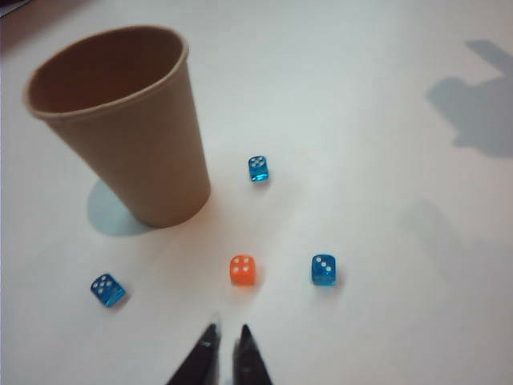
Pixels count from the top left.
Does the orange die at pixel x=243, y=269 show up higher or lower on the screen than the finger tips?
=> higher
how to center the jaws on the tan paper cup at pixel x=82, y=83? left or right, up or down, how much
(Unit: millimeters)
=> left: 90 mm / up: 35 mm
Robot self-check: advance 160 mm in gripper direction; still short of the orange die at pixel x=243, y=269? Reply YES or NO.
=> NO
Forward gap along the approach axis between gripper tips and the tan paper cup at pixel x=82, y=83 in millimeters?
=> 137 mm
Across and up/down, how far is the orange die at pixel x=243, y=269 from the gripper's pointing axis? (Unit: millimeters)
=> left: 2 mm / down: 42 mm
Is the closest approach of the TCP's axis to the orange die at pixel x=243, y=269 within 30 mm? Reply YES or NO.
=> NO
